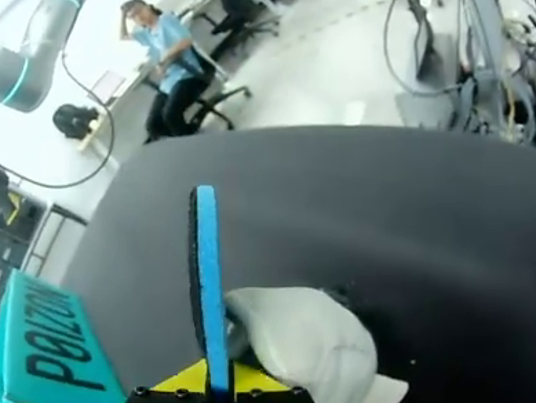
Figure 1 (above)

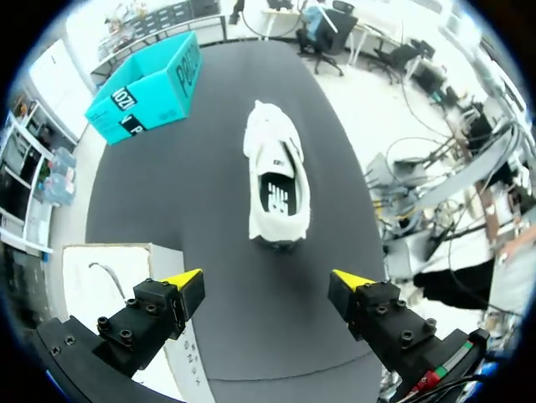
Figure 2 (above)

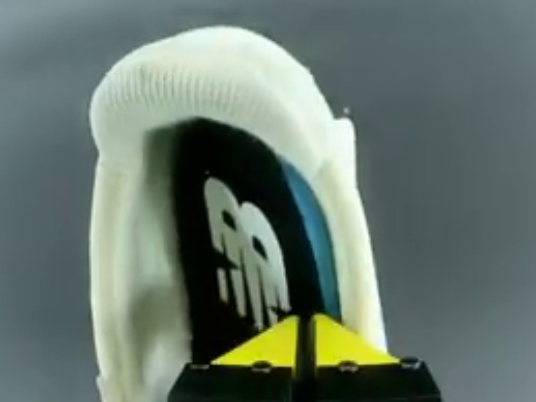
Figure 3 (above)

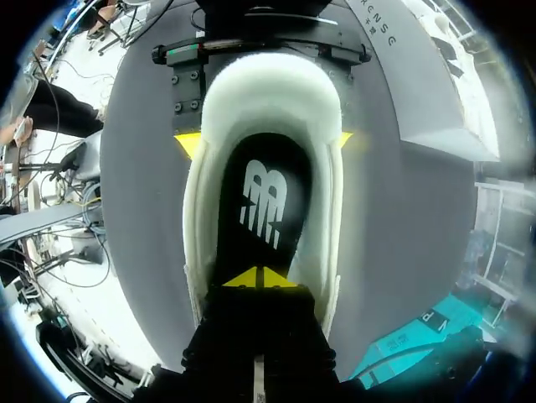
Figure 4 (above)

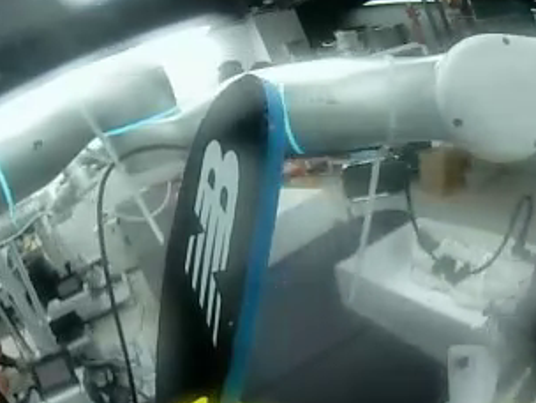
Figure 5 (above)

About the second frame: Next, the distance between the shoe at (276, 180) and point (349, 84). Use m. 2.28 m
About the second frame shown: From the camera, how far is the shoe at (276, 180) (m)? 0.29 m
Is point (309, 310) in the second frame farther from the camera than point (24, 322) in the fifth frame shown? no
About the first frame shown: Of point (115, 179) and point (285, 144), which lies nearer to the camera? point (285, 144)
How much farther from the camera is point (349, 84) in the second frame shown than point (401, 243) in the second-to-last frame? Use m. 1.51 m
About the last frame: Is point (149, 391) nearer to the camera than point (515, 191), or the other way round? point (149, 391)
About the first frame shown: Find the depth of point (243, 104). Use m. 2.25 m
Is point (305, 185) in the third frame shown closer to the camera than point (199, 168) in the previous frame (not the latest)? no
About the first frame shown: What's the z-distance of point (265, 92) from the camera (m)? 2.14 m
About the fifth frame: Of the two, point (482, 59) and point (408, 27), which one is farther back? point (408, 27)
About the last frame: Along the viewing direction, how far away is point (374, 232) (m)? 1.16 m
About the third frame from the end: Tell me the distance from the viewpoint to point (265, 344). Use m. 0.10 m
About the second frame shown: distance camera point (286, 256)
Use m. 0.29 m
